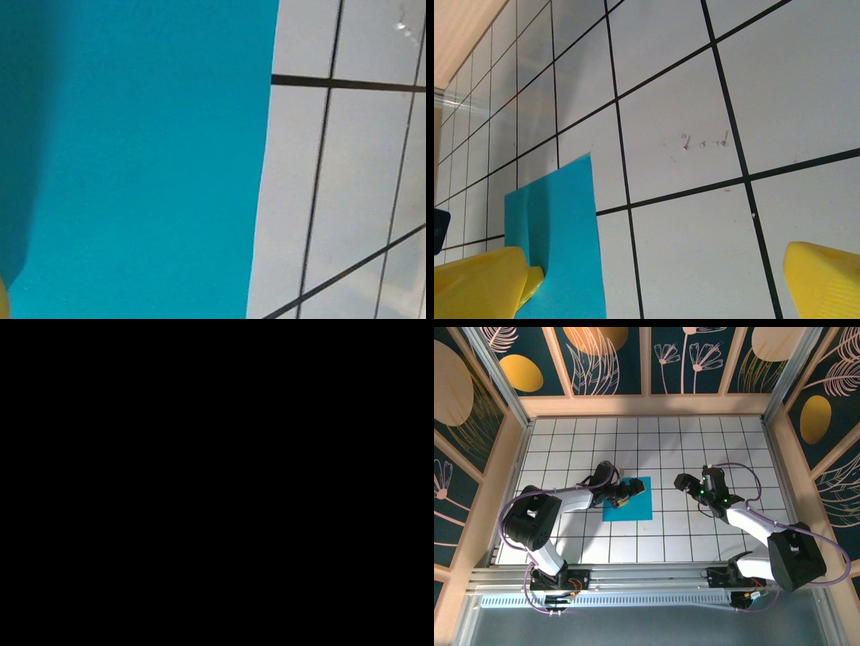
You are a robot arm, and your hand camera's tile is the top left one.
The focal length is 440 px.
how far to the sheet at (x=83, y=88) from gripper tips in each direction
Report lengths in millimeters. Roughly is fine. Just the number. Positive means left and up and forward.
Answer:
[32, 36, 28]
